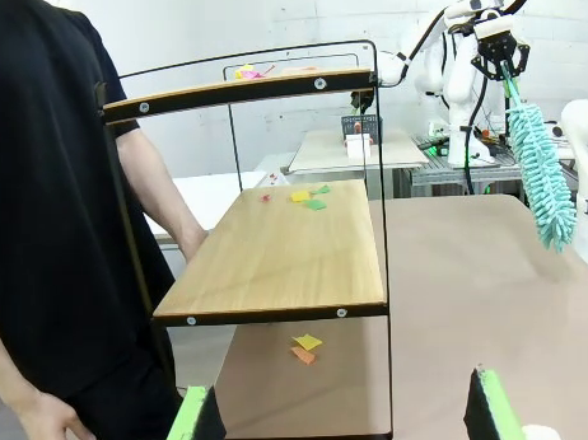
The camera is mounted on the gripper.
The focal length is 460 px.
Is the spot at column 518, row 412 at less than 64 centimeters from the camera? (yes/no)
yes
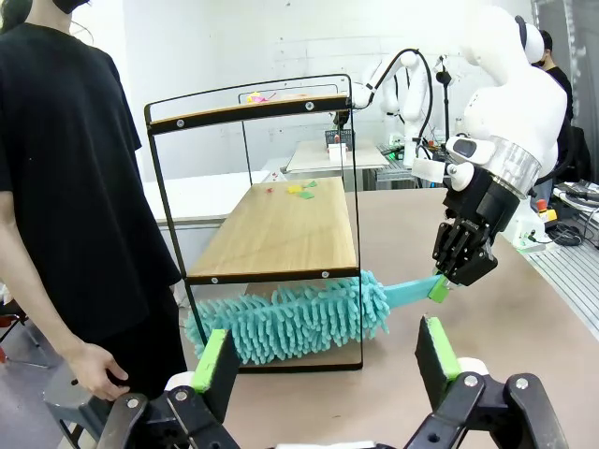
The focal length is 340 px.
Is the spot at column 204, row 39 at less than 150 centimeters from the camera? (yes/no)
no
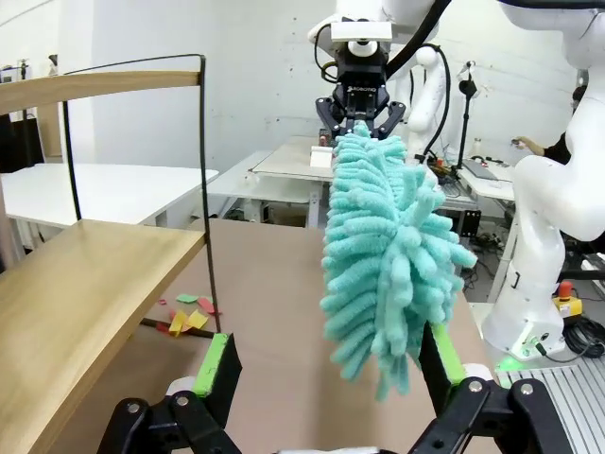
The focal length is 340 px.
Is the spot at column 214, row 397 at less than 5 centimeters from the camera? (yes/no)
no
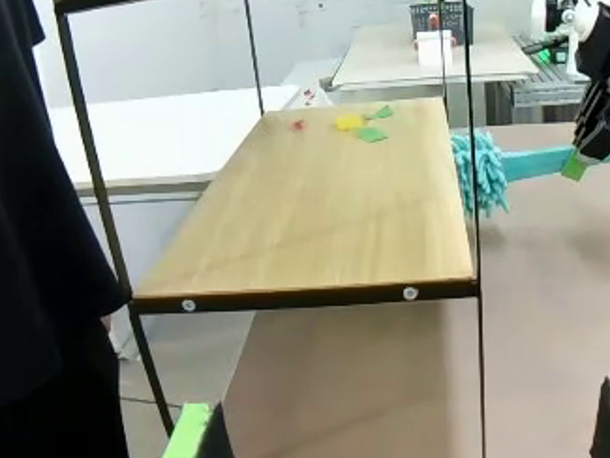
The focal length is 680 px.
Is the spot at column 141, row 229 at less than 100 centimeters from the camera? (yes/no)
no
